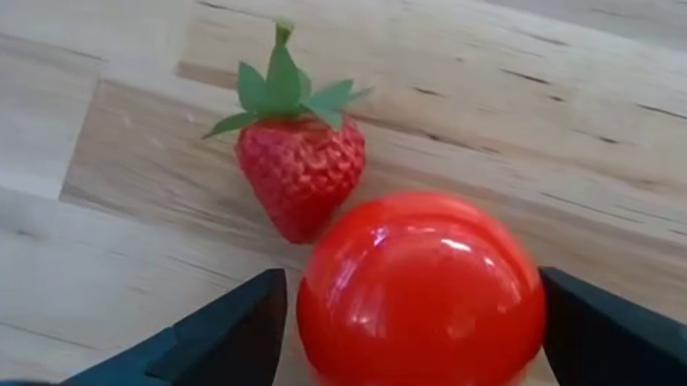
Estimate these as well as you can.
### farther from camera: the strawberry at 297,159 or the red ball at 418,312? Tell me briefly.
That would be the strawberry.

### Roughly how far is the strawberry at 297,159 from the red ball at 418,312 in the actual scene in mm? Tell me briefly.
I'd say 43mm.

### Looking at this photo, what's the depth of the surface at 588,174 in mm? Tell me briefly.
Close to 128mm.

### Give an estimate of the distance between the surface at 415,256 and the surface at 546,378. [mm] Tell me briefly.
68mm or so.

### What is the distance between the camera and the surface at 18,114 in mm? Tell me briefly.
139mm.

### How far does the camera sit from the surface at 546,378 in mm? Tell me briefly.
120mm.

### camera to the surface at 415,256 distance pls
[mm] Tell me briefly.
Approximately 84mm.

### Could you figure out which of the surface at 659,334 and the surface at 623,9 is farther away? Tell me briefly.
I'd go with the surface at 623,9.

